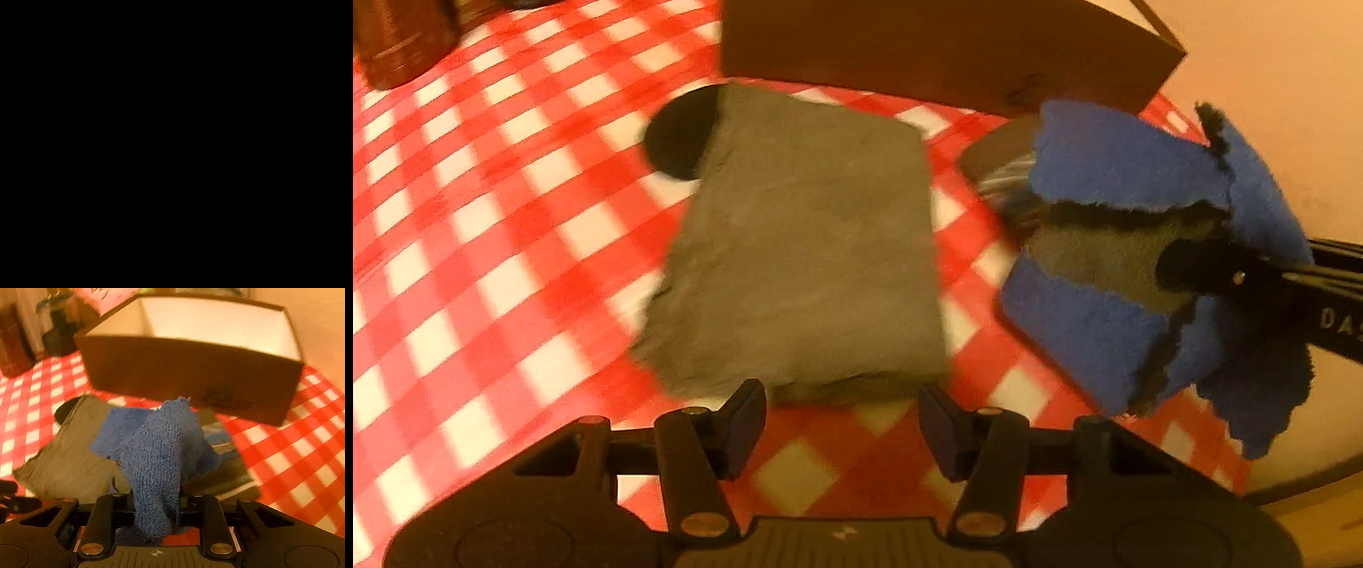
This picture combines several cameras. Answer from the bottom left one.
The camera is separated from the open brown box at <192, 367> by 28.5 cm.
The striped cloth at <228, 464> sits 24.8 cm from the camera.
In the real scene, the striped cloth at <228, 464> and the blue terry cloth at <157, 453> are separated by 17.4 cm, point to point.
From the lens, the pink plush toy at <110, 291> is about 46.5 cm away.
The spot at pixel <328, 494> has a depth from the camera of 22.8 cm.
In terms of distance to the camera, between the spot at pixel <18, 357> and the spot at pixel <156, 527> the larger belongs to the spot at pixel <18, 357>.
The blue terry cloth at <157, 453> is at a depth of 9.3 cm.
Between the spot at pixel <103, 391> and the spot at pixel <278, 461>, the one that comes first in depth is the spot at pixel <278, 461>.
